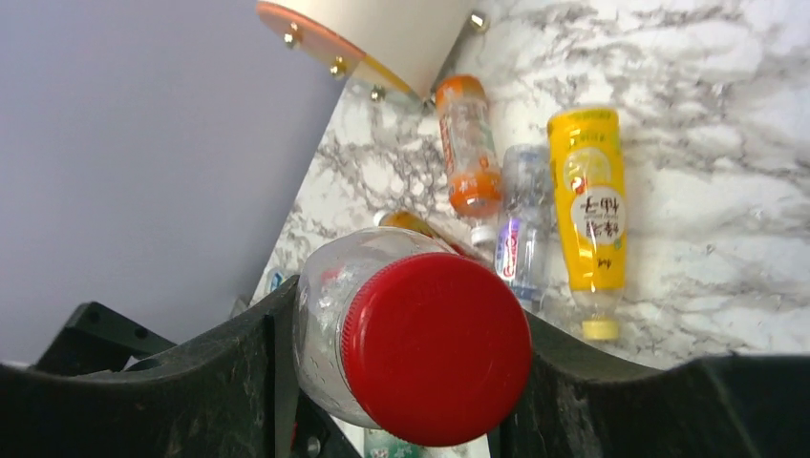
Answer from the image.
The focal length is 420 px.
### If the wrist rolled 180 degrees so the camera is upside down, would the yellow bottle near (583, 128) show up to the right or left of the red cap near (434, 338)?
left

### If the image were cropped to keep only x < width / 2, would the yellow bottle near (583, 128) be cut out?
yes

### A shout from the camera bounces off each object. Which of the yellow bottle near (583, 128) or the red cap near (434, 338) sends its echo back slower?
the yellow bottle

